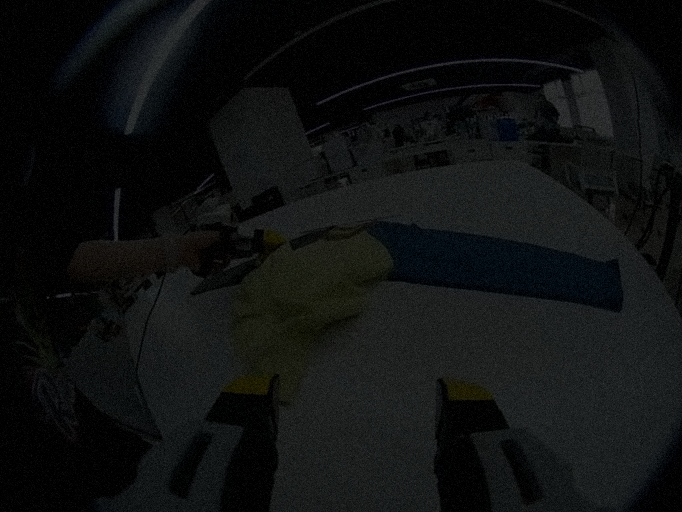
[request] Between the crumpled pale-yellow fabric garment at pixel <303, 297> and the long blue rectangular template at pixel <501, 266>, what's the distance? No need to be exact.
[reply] 23 centimetres.
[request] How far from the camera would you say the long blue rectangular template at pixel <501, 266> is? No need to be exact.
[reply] 22 centimetres.
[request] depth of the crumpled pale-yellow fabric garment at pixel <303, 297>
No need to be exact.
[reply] 25 centimetres.
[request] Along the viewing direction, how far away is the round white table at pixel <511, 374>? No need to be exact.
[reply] 12 centimetres.
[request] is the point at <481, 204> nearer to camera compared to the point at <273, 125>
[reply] Yes.
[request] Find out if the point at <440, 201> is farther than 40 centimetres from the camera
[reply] Yes.
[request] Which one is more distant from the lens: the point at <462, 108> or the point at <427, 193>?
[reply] The point at <462, 108>.
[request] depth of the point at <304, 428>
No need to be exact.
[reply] 14 centimetres.
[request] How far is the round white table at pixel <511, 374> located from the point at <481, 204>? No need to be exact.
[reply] 37 centimetres.
